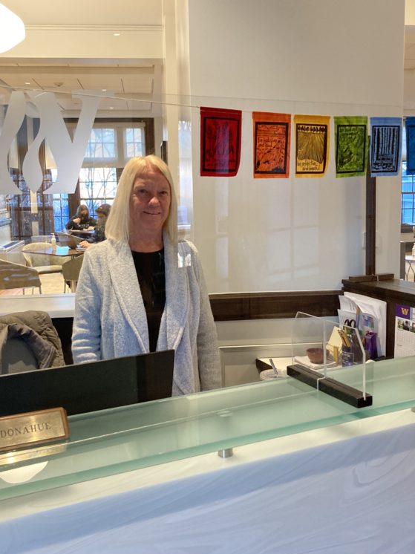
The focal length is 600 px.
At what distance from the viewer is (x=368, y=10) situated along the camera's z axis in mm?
2782

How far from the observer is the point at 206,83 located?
2651 millimetres

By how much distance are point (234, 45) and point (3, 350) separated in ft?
5.49

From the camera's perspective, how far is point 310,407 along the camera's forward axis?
3.65 ft

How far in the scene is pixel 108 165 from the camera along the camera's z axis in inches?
85.9

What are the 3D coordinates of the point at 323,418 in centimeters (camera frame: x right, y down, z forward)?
(21, 25, 106)

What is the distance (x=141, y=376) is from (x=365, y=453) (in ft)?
1.41

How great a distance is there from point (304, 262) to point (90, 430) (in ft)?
6.51

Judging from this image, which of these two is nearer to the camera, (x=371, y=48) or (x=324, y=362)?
(x=324, y=362)

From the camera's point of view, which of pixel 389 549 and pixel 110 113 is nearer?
pixel 389 549

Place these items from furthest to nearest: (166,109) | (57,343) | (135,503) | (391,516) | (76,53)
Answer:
(76,53)
(166,109)
(57,343)
(391,516)
(135,503)

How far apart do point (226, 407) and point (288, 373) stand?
0.79ft

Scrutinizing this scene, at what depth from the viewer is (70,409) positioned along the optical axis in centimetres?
105

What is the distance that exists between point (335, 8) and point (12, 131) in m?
1.60

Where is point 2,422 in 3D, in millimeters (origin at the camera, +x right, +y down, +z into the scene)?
(-311, 220, 912)

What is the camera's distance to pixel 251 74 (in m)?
2.70

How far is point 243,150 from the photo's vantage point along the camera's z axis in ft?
8.43

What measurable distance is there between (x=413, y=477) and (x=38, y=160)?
1678mm

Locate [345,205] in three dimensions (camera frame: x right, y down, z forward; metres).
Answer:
(0.66, -0.34, 2.83)

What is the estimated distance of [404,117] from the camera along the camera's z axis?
8.88 ft

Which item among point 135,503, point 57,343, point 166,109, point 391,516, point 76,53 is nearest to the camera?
point 135,503

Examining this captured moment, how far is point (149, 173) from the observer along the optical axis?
1.92 meters

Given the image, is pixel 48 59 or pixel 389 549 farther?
pixel 48 59
